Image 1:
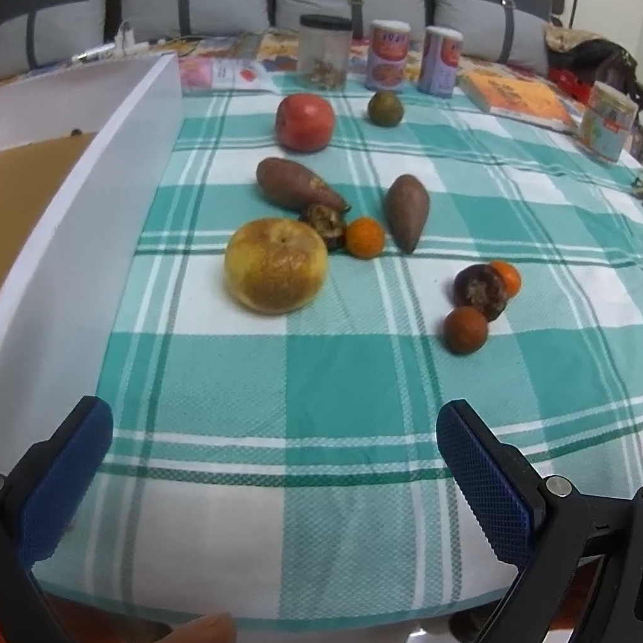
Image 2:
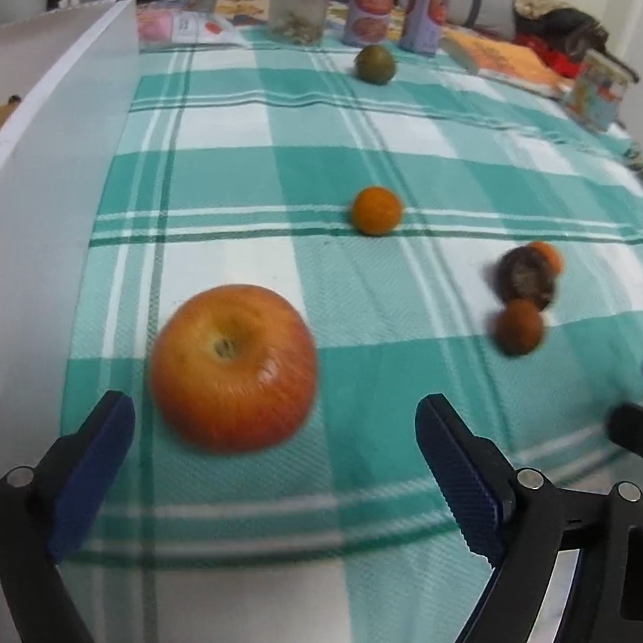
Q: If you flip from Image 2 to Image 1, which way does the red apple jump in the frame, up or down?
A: up
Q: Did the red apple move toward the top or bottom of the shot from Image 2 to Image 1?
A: top
